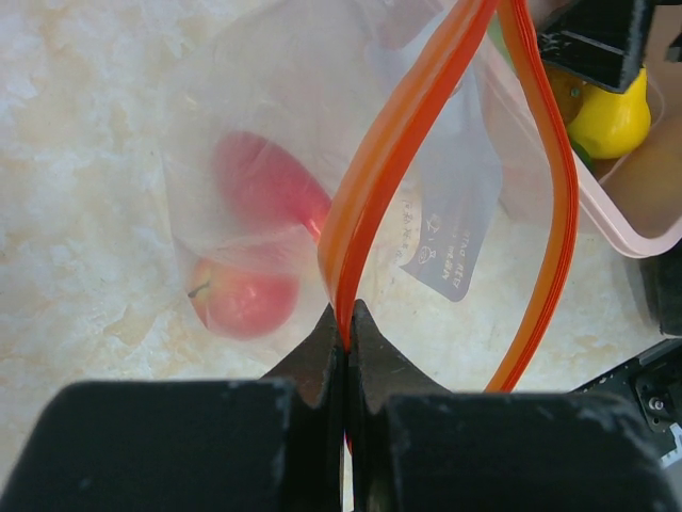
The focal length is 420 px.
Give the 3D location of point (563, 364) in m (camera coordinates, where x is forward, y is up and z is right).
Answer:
(0.430, -0.112, 0.225)

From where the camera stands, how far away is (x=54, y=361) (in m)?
0.33

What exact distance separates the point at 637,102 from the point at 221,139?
1.146 feet

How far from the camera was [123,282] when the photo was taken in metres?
0.34

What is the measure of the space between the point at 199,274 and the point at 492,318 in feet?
0.92

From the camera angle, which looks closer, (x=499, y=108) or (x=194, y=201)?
(x=499, y=108)

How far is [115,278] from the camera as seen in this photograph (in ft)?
1.11

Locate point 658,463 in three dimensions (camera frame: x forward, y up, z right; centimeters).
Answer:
(3.2, -1.6, 2.4)

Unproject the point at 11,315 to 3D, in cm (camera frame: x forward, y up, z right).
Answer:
(32.5, -4.6, -26.5)

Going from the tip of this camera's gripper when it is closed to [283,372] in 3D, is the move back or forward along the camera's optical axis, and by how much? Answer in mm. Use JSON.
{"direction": "back", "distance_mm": 64}

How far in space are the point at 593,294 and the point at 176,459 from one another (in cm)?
48.6

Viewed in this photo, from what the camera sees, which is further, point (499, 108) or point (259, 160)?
point (259, 160)

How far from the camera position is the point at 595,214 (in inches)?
10.71

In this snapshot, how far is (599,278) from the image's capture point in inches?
17.09

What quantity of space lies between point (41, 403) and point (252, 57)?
0.33 m

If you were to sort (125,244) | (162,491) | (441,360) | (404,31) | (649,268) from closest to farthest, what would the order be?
(162,491) < (125,244) < (404,31) < (441,360) < (649,268)

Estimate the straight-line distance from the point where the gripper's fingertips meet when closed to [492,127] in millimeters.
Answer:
226

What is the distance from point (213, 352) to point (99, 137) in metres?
0.20

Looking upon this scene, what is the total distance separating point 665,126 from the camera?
0.37 meters

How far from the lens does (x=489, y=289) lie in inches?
16.07

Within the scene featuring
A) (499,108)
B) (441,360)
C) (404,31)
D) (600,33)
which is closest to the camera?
(600,33)

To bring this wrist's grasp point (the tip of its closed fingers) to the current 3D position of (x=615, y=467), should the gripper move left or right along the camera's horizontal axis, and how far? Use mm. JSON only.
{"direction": "right", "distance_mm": 19}

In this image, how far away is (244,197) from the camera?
0.35 m

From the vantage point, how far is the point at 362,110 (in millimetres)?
373

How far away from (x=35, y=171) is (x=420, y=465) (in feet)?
1.29

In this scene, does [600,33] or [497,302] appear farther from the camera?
[497,302]

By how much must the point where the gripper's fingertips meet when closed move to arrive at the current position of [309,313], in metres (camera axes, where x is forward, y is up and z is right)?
(0.221, -0.031, -0.034)
